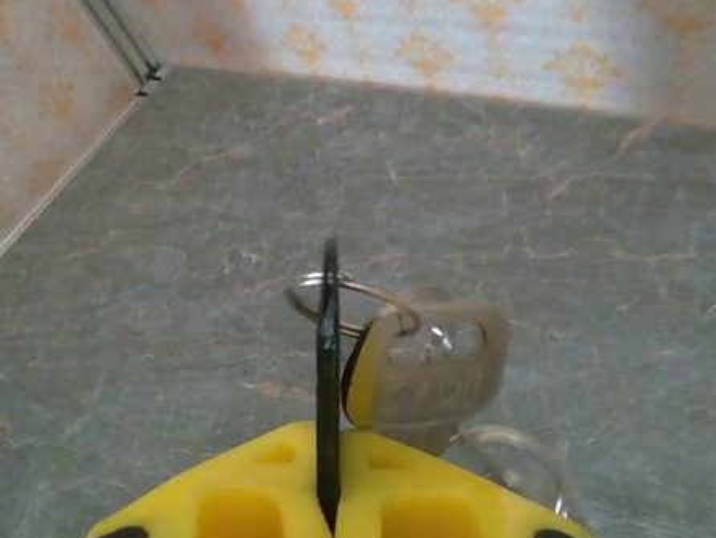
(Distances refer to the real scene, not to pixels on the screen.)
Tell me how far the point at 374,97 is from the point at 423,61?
0.061 metres

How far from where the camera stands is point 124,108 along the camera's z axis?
32.34 inches

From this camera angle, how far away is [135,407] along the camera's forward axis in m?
0.481

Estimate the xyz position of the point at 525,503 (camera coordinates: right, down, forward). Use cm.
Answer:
(1.8, 2.6, 7.2)

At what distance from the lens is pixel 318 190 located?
55.6 cm

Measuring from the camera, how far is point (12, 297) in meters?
0.602

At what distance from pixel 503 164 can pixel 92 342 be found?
37.5 centimetres

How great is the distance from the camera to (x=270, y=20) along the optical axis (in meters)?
0.631

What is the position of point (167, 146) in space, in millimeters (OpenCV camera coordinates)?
(-207, -133, 668)

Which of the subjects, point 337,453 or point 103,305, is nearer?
point 337,453

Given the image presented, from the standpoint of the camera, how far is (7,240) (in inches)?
26.12

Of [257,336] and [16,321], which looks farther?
[16,321]

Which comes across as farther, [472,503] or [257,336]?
[257,336]

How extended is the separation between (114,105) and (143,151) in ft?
0.608

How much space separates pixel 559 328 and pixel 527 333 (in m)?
0.020

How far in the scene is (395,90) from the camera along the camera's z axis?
1.981 ft

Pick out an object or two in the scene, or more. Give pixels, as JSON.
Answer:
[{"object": "silvery grey key", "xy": [431, 365]}, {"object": "thin wire keyring", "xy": [352, 299]}, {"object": "thin black tag", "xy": [329, 341]}]

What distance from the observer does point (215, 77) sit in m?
0.720
